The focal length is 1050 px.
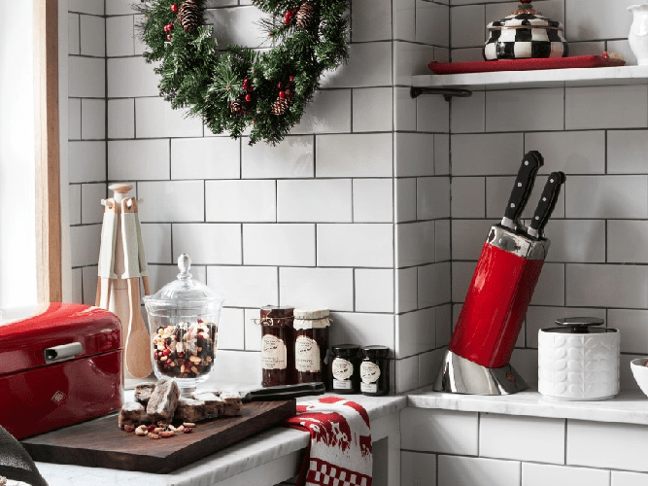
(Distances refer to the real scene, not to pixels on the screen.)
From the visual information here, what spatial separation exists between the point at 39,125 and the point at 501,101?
3.34 feet

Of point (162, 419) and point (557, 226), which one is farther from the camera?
point (557, 226)

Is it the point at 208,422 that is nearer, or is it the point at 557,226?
the point at 208,422

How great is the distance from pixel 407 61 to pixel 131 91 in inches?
26.6

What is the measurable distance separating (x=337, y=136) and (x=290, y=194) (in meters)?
0.17

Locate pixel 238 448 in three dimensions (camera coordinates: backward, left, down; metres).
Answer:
(-1.78, 0.14, 0.35)

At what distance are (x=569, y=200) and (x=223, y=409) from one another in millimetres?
914

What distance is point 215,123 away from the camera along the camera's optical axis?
2235 mm

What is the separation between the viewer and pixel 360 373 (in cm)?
219

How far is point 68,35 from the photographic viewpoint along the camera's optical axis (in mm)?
2366

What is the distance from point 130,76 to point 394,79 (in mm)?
667

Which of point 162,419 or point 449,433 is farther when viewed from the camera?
point 449,433

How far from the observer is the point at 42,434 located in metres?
1.80

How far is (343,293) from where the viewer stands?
2.25 metres

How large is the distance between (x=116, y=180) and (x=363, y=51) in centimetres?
69

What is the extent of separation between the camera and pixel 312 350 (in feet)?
7.23

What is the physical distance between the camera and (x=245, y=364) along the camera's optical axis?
7.75 feet

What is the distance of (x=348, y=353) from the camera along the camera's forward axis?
2183 mm

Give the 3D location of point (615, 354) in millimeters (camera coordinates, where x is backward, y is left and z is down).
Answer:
(-2101, -584, 223)

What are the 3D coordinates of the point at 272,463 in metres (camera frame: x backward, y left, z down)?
(-1.81, 0.09, 0.38)

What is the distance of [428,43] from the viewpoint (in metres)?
2.28
